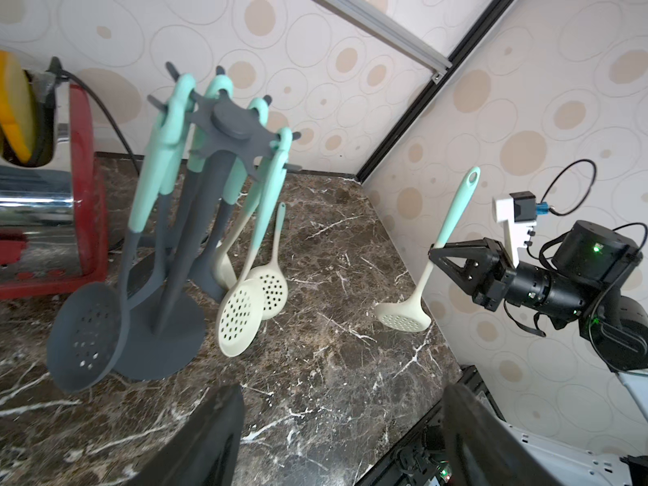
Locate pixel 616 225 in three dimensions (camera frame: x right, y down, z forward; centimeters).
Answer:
(63.4, -3.5, 54.5)

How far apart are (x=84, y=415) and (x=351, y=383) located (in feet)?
1.413

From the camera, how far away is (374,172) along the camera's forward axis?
104.9 centimetres

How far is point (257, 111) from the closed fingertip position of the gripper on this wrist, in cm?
19.5

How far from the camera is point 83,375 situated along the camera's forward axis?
0.958ft

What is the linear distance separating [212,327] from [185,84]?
1.377ft

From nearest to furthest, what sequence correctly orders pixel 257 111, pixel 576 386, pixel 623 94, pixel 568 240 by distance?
pixel 257 111 < pixel 568 240 < pixel 623 94 < pixel 576 386

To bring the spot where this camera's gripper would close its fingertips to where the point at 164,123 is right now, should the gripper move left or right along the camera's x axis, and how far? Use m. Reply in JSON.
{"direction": "left", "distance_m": 0.100}

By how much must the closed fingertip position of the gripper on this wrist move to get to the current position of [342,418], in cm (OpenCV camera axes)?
(3.1, 27.2, 43.9)

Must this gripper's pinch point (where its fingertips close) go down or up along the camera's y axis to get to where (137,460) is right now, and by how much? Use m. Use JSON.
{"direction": "down", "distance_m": 0.219}

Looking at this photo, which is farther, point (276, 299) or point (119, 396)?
point (276, 299)

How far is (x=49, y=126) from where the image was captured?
1.185 feet

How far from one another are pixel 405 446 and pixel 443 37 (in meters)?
0.930

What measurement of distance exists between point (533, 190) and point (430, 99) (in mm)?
400

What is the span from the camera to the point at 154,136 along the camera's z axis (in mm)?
172

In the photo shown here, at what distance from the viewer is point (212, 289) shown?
37.0 centimetres

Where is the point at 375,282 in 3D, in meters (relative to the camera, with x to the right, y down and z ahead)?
(0.152, 0.106, 0.780)

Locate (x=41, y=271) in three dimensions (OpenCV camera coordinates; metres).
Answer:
(-0.362, 0.034, 0.375)

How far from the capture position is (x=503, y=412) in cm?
75.9

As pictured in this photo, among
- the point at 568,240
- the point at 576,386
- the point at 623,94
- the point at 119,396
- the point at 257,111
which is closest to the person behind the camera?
the point at 257,111

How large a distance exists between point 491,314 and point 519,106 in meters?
0.532

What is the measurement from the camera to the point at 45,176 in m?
0.322

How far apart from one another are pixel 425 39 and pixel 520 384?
0.907 metres

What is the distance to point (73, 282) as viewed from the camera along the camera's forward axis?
0.412 m

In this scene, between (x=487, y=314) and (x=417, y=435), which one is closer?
(x=417, y=435)

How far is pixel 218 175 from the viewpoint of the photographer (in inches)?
8.70
